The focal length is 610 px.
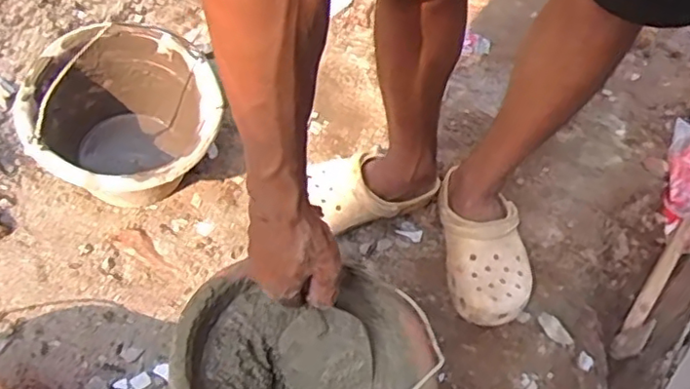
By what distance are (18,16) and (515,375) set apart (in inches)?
34.95

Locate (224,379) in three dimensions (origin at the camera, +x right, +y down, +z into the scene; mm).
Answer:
(-117, 179, 582)

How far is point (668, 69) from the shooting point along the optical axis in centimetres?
116.0

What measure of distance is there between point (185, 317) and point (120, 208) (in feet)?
1.06

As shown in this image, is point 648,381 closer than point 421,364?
No

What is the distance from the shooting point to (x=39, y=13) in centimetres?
91.6

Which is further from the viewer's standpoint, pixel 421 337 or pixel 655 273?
pixel 655 273

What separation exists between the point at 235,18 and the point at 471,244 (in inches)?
21.26

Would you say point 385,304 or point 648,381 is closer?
point 385,304

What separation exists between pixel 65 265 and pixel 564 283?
68.1cm

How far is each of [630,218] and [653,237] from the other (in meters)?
0.07

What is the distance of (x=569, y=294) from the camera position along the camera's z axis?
87.1cm

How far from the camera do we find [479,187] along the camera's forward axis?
79.7cm

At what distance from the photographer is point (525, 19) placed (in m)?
1.25

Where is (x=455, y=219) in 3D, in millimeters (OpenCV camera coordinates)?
(148, 34, 832)

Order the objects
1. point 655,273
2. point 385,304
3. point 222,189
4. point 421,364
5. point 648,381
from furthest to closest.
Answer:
1. point 655,273
2. point 222,189
3. point 648,381
4. point 385,304
5. point 421,364

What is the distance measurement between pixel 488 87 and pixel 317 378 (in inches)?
26.07

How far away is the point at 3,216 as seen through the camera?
785 mm

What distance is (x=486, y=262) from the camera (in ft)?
2.70

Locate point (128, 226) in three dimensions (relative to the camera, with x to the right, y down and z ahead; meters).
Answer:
(-0.297, 0.044, 0.812)

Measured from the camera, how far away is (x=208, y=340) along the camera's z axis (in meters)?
0.59

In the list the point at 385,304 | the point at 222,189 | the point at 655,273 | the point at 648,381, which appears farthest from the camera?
the point at 655,273

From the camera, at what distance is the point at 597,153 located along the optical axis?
3.355 feet
